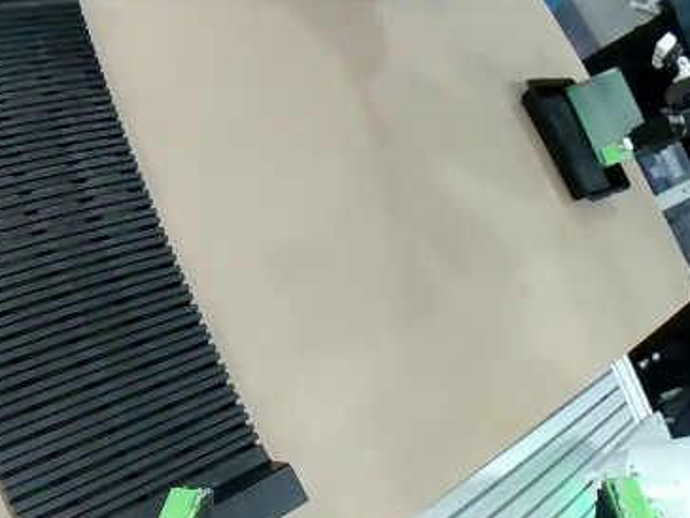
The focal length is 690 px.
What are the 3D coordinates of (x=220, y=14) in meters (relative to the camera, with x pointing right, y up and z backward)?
(-0.127, 0.245, -0.650)

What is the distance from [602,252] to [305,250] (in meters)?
0.477

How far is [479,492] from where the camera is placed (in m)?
0.790

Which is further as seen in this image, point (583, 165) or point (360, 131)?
point (583, 165)

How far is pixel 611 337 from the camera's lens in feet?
2.690

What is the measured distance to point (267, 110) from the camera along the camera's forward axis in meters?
0.636

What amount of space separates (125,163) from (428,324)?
1.031 ft

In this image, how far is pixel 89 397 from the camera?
413mm

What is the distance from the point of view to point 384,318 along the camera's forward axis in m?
0.615

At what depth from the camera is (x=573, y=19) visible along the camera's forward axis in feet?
11.238

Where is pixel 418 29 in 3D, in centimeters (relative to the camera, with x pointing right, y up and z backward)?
(9.0, 29.5, -84.2)

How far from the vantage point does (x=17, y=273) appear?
419 millimetres

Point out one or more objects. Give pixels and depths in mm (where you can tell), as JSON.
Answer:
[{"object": "PCB", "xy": [613, 114]}, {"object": "tray", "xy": [564, 146], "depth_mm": 886}]

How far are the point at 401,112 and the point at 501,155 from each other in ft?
0.518

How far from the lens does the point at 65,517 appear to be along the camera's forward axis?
1.219 ft

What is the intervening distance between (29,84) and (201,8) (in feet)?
0.731

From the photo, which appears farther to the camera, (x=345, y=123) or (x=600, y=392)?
(x=600, y=392)

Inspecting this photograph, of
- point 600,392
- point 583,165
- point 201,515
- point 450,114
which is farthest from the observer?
point 600,392
